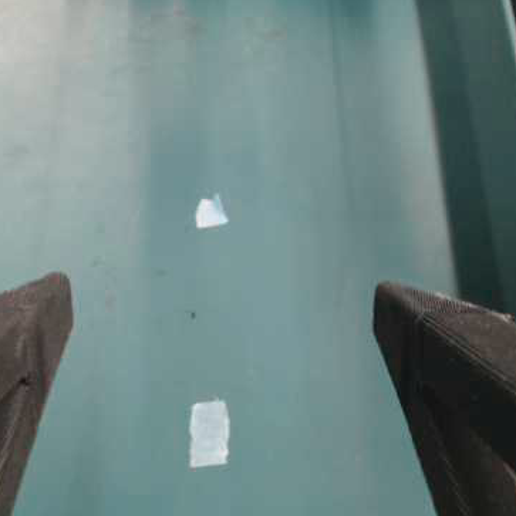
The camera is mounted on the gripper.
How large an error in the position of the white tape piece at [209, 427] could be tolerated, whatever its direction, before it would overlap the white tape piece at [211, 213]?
57 mm
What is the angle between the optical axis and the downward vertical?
34 deg
